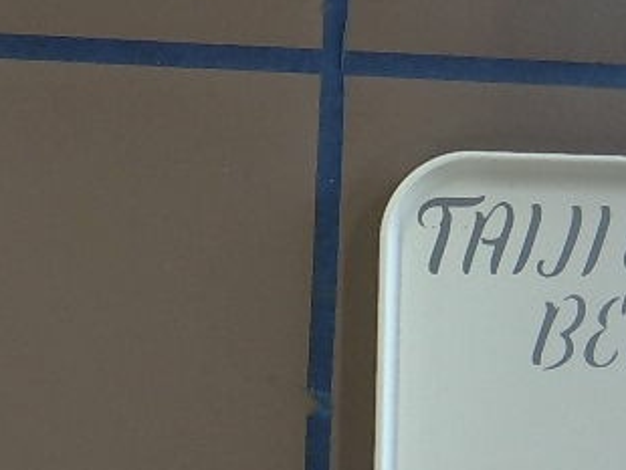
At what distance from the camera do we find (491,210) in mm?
385

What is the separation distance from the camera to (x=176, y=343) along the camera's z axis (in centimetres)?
36.8

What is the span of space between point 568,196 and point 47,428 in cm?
22.7

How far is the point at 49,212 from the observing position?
1.180 ft

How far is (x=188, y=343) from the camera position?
36.9 centimetres

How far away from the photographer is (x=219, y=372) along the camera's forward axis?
371 mm

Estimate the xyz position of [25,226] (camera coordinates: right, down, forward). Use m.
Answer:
(-0.112, -0.003, 0.358)

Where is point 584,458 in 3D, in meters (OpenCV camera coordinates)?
(0.108, 0.090, 0.392)

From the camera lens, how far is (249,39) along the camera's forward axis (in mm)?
371

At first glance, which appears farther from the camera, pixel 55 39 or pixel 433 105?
pixel 433 105

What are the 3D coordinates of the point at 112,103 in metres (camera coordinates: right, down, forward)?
(-0.079, -0.052, 0.363)

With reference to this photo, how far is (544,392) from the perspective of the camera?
0.389 meters

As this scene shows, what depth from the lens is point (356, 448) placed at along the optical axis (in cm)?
37.9

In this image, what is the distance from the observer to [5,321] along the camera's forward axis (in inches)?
14.07

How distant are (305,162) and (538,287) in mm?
106

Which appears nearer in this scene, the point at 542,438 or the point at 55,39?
the point at 55,39

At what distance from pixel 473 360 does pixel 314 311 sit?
0.218 feet

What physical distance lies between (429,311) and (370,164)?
0.207ft

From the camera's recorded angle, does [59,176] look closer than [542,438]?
Yes

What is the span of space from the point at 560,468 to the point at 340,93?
17.4cm
